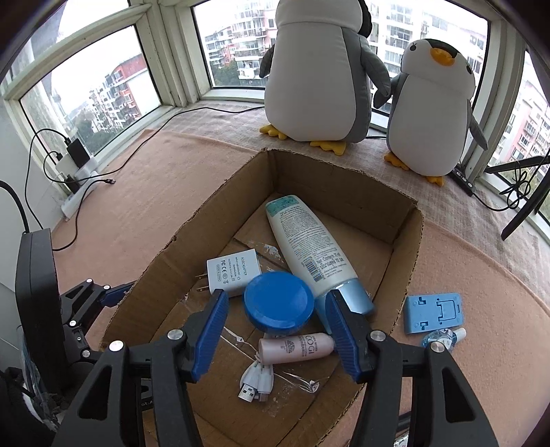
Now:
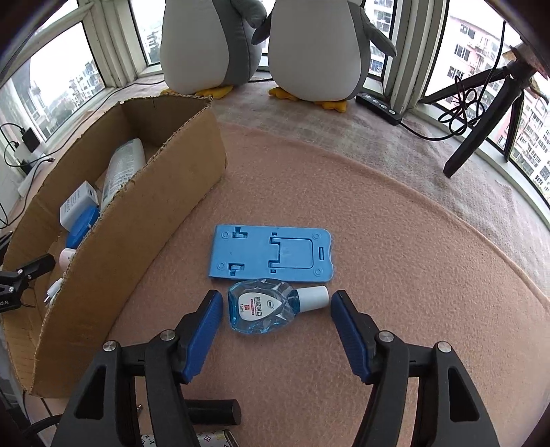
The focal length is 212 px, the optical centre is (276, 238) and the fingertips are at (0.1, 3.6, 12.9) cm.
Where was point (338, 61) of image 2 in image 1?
[450, 148]
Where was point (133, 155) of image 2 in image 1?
[320, 227]
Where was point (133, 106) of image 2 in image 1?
[291, 161]
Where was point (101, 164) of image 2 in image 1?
[239, 215]
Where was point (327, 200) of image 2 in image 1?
[454, 271]
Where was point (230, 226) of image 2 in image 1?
[415, 297]
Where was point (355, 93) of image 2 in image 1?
[450, 170]
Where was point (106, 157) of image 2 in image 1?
[244, 207]
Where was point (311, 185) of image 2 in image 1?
[445, 260]
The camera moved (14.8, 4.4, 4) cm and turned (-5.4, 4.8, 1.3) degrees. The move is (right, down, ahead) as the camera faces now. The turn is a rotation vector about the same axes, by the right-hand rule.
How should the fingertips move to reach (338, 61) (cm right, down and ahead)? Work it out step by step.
In image 1: (450, 148)
Lens distortion: too large to triangulate
Depth by eye ≈ 15.9 cm
Right of the camera ≈ 6.7 cm
Down from the camera ≈ -18.8 cm
From the fingertips = (right, down, depth) − fingertips = (6.7, -18.8, 15.9) − (0.1, 3.6, 12.9) = (6.6, -22.4, 3.0) cm
Between the fingers? no
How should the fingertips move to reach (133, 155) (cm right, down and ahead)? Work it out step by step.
In image 1: (320, 227)
Lens distortion: too large to triangulate
Depth by eye ≈ 14.7 cm
Right of the camera ≈ -12.8 cm
Down from the camera ≈ -7.4 cm
From the fingertips = (right, down, depth) − fingertips = (-12.8, -7.4, 14.7) − (0.1, 3.6, 12.9) = (-12.9, -11.0, 1.8) cm
Between the fingers? no
